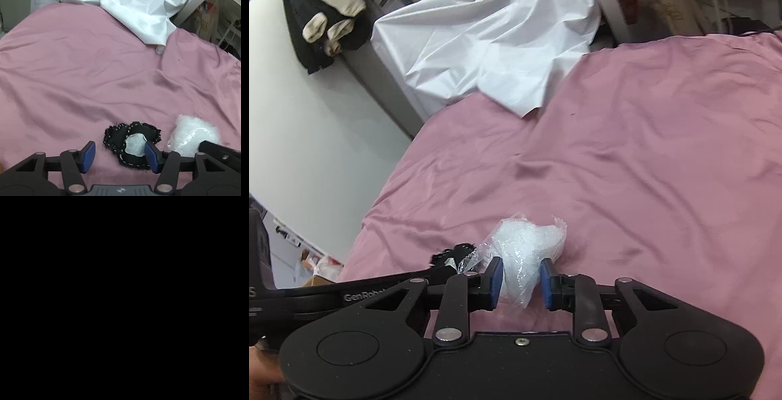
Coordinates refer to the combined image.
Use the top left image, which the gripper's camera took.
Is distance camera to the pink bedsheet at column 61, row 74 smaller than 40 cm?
Yes

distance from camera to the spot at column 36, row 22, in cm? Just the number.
31

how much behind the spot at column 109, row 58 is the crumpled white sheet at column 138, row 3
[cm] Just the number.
20

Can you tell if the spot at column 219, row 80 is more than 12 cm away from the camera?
Yes

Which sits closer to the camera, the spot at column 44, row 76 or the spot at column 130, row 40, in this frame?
spot at column 44, row 76

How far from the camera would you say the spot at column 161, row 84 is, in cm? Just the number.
25

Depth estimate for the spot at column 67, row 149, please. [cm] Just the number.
16

